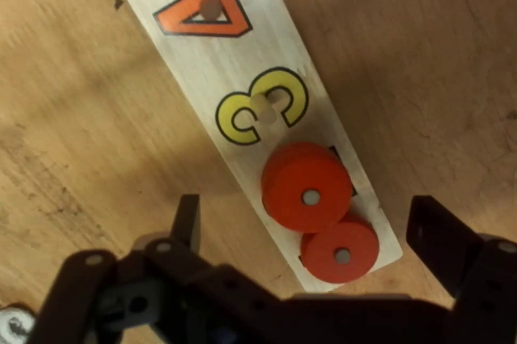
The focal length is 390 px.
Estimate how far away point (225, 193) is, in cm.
19.4
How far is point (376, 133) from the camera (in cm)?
18.5
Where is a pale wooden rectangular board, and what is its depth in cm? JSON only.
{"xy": [210, 62], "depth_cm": 16.9}
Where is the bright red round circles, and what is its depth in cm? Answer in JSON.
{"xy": [286, 192], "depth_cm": 15.6}
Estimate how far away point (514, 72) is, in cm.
17.6
